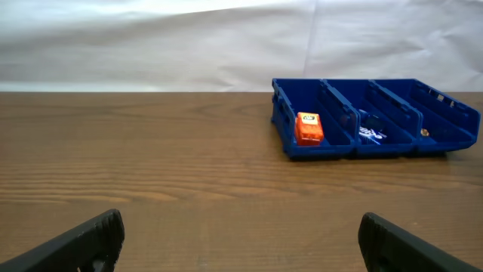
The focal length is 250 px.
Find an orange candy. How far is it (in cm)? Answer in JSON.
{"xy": [309, 132], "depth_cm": 38.0}
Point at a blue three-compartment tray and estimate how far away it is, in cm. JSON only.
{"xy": [441, 110], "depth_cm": 41.9}
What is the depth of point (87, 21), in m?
0.503
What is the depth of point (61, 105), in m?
0.524
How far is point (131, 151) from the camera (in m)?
0.398
